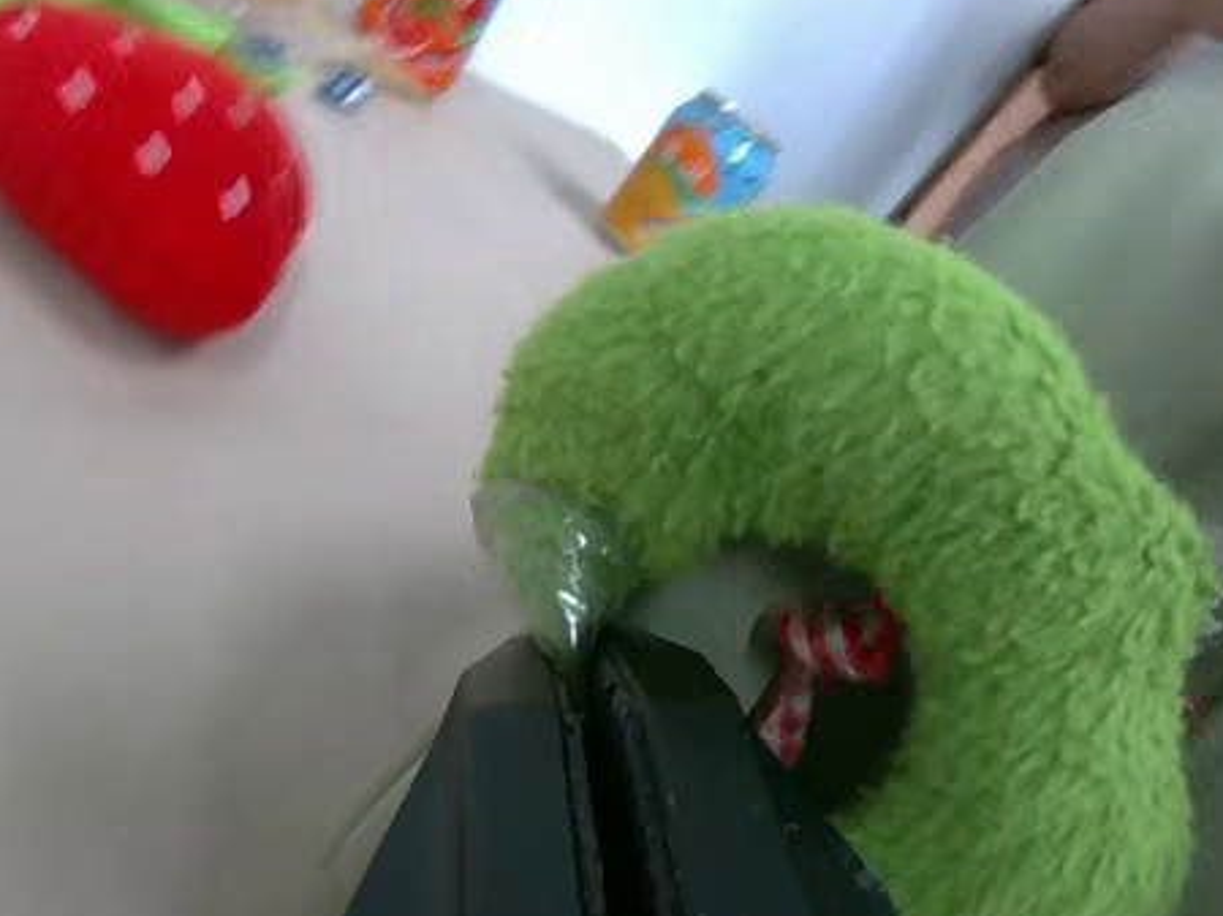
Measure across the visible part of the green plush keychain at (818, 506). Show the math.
Actual size ≈ 7.4 cm
Edges: (594, 275), (1183, 881)
Apparent size = √((1183 - 594)² + (881 - 275)²) = 845 px
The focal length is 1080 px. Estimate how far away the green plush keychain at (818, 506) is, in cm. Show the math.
Depth = focal length · actual size / apparent size = 1080 · 7.4 / 845 = 9.5 cm
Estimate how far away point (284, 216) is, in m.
0.256
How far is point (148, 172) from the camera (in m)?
0.226
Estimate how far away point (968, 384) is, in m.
0.083
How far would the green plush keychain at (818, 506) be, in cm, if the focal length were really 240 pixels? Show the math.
Depth = focal length · actual size / apparent size = 240 · 7.4 / 845 = 2.1 cm
